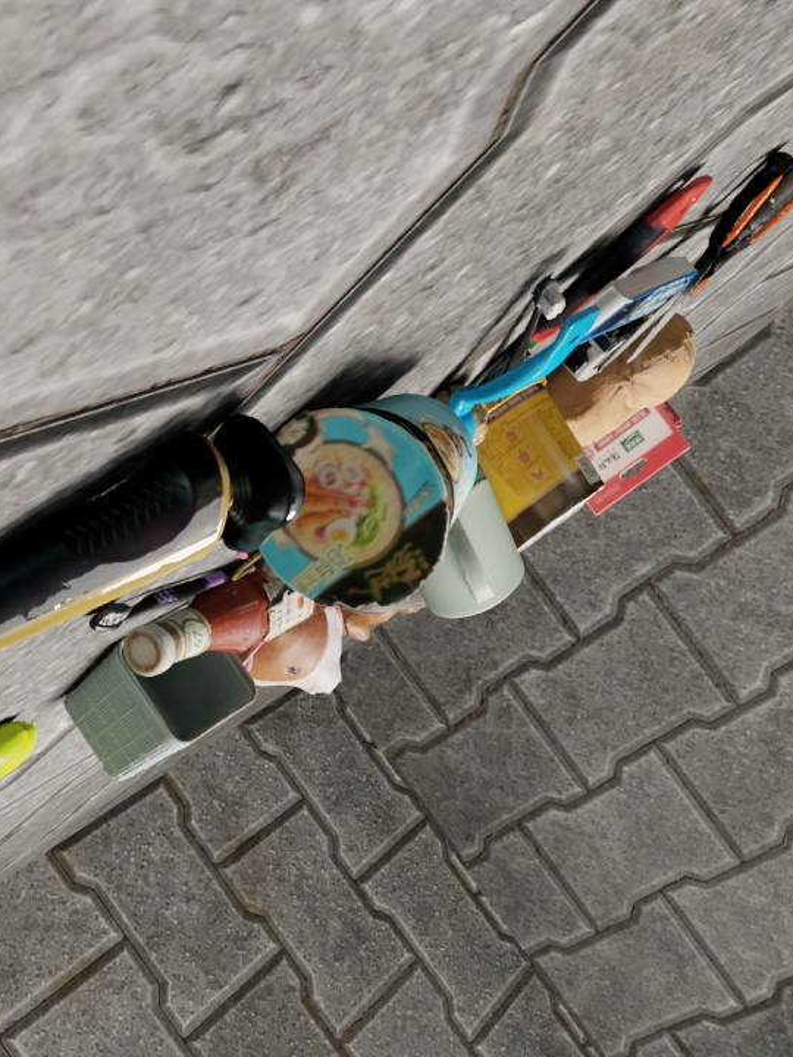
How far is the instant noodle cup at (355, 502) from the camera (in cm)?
74.3
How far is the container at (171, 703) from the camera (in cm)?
102.3
